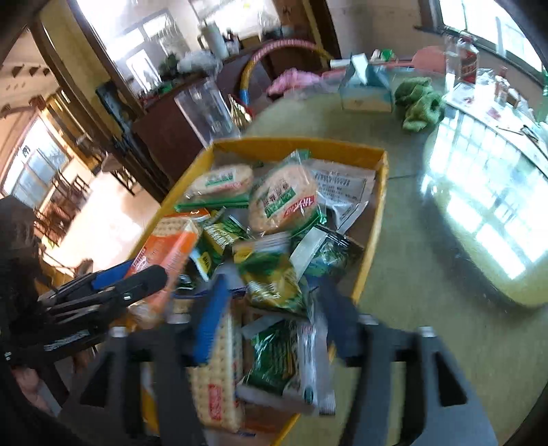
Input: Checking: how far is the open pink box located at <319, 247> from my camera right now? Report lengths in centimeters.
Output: Not in view
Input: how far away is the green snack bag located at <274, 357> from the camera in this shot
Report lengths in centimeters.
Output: 11.2 centimetres
